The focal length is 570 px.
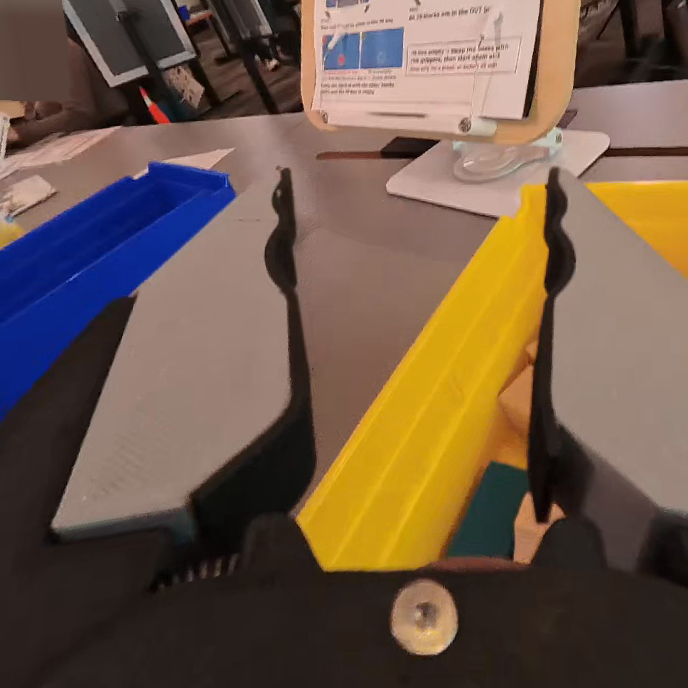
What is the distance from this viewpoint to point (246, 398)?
0.080 meters

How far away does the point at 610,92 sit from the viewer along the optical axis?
0.619m

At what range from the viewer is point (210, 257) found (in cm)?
10.3

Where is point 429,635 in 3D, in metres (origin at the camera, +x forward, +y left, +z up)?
(0.058, -0.008, -0.025)

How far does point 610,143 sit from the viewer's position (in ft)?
1.767

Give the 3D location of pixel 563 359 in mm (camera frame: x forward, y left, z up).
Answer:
(79, -31, -1)

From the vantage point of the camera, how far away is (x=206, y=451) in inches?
2.93

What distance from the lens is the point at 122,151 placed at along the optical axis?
1307mm

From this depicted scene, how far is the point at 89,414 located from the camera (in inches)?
3.16

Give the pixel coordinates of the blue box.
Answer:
(89,266)

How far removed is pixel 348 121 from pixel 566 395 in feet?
1.698

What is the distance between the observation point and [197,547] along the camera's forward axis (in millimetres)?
73

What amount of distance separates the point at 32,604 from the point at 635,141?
609 millimetres
